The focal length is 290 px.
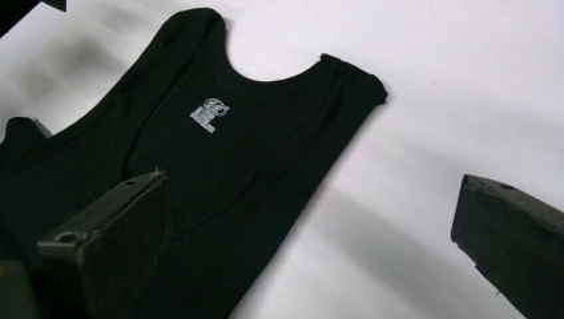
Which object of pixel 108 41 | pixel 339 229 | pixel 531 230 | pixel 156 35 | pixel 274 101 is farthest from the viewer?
pixel 108 41

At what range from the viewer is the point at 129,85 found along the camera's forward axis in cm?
25.6

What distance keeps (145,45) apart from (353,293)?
0.283 meters

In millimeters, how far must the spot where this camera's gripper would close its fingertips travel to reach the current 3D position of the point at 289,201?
57

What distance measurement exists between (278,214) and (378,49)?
0.130 meters

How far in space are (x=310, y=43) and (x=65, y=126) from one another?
9.30 inches

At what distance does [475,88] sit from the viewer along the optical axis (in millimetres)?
165

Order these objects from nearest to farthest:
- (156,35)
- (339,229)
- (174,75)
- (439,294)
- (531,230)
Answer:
(531,230)
(439,294)
(339,229)
(174,75)
(156,35)

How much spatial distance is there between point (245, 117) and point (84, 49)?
0.243 m

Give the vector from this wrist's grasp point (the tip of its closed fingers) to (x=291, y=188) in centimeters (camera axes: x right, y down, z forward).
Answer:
(-0.3, 1.0, 5.7)

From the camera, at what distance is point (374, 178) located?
16.1cm

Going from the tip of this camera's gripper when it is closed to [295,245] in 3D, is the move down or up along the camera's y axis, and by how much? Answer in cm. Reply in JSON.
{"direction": "down", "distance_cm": 4.1}

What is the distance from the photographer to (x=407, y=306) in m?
0.132

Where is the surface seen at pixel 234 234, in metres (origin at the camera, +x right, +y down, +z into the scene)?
(-0.027, 0.044, 0.168)

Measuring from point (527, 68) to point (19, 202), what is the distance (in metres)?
0.375

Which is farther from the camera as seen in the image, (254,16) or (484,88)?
(254,16)

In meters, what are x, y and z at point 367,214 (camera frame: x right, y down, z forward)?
(0.046, 0.029, 0.154)

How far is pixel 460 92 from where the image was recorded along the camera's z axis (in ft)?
0.546

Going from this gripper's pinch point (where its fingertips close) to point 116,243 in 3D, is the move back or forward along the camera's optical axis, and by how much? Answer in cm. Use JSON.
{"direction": "back", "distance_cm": 4.8}

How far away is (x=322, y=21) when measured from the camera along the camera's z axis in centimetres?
22.4

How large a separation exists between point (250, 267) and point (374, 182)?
0.270 feet

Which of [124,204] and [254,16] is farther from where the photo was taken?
[254,16]

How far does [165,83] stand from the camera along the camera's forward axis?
0.796 ft

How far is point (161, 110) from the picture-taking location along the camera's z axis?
231 millimetres

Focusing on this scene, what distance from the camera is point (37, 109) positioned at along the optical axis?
0.295 m

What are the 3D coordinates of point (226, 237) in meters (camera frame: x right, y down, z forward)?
(-0.032, 0.046, 0.169)

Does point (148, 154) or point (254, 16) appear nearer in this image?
point (148, 154)
